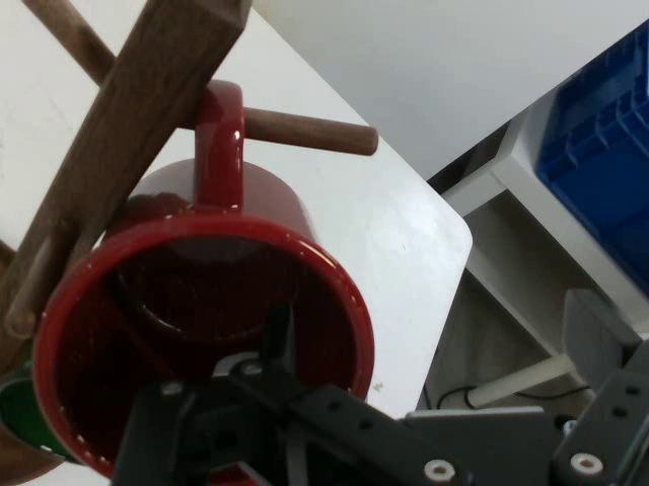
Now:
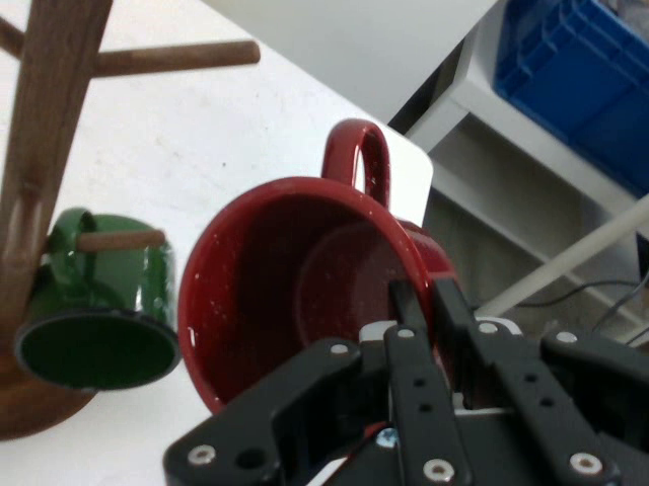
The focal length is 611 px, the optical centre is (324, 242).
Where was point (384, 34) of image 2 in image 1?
[437, 97]
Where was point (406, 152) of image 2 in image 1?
[447, 217]
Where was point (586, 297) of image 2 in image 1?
[585, 398]
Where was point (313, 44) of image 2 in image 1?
[365, 92]
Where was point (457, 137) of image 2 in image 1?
[486, 211]
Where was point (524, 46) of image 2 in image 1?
[574, 135]
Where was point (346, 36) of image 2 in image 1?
[399, 92]
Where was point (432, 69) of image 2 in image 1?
[477, 140]
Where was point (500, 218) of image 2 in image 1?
[516, 301]
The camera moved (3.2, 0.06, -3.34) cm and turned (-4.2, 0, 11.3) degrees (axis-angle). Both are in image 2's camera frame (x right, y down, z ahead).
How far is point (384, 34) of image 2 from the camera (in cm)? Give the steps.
Match in image 1: (437, 97)
Lens distortion: small
With the camera's turn undone = (437, 97) rotated by (4.2, 0, -11.3) degrees = (404, 29)
Parallax in x = 404 − 384 = 20 px
Pixels from centre = 404 − 324 = 80 px
Depth = (focal length × move right − pixels from centre × move ahead) ÷ parallax = (611 × 3.2 − 80 × (-3.34)) ÷ 20 = (1955.2 − (-267.2)) ÷ 20 = 2222.4 ÷ 20 = 111.1 cm
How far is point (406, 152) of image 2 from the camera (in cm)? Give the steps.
Match in image 1: (447, 217)
Lens distortion: small
With the camera's turn undone = (447, 217) rotated by (4.2, 0, -11.3) degrees = (436, 148)
Parallax in x = 436 − 406 = 30 px
Pixels from centre = 436 − 324 = 112 px
Depth = (focal length × move right − pixels from centre × move ahead) ÷ parallax = (611 × 3.2 − 112 × (-3.34)) ÷ 30 = (1955.2 − (-374.08)) ÷ 30 = 2329.28 ÷ 30 = 77.6 cm
